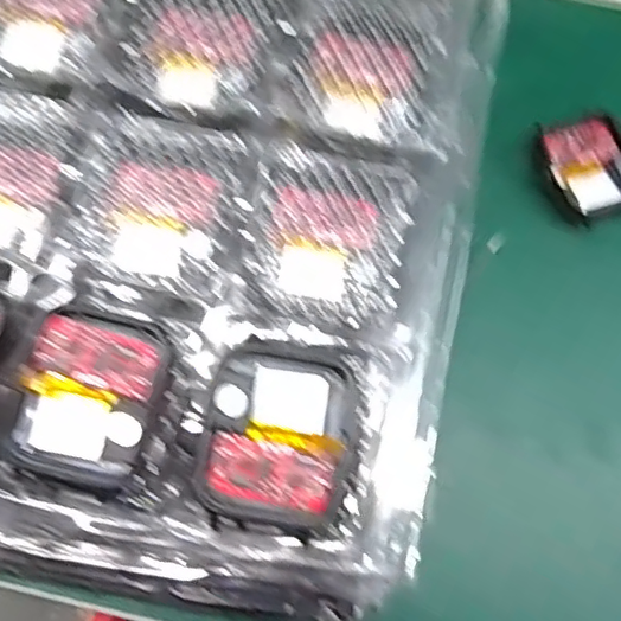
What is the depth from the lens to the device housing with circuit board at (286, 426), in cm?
17.1
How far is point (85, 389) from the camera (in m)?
0.170
